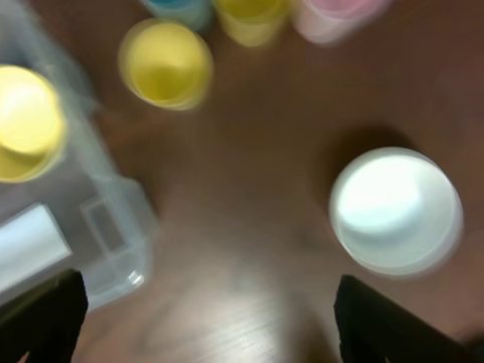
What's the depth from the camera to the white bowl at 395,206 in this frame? 36.4 centimeters
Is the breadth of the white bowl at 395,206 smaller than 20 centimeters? Yep
